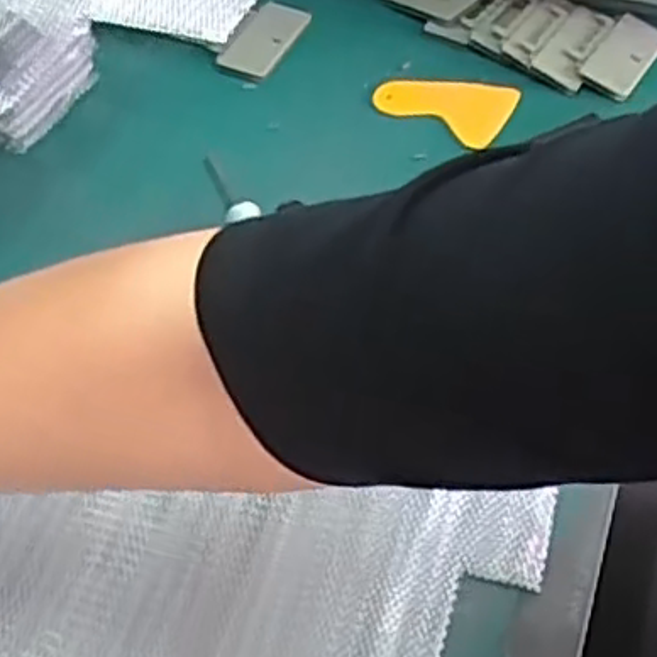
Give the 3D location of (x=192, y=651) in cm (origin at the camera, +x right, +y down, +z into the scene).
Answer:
(-6.4, 15.2, 50.4)

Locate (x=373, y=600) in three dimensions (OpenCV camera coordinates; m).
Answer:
(0.023, 0.133, 0.511)

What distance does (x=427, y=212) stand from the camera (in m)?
0.310

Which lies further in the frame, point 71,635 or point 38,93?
point 38,93

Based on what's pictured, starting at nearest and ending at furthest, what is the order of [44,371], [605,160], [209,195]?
[605,160] → [44,371] → [209,195]

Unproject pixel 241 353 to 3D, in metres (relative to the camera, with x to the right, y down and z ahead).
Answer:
(-0.028, 0.007, 0.328)

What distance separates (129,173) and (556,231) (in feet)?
1.629

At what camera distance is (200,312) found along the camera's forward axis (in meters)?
0.334

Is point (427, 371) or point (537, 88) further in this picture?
point (537, 88)

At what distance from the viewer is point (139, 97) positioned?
2.496 ft

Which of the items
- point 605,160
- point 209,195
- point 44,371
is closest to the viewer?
point 605,160

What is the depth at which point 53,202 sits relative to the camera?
71.0 cm

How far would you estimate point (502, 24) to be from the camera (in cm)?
76.9

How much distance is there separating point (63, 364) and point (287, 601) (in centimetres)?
21.6

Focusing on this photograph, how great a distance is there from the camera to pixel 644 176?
0.270 metres

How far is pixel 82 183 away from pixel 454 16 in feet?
1.058

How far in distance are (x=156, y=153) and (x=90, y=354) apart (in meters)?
0.416

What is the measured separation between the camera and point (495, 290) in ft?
0.962

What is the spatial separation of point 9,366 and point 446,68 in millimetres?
504

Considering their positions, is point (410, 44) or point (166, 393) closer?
point (166, 393)

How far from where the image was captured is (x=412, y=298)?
0.999ft

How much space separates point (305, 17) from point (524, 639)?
1.695ft

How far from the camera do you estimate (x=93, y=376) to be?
34.8cm
